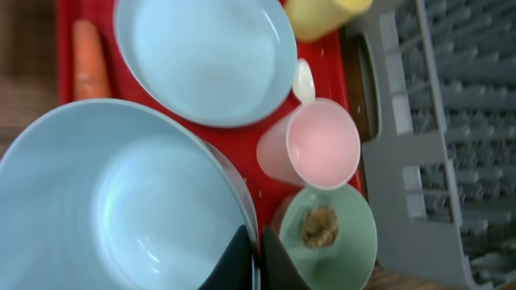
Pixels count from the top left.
Nudging the orange carrot sideways with fingers on its right side in the camera's view: toward the gripper or away from the gripper?
Away from the gripper
Would a sideways shift to the camera's left take the gripper away from or toward the orange carrot?
Toward
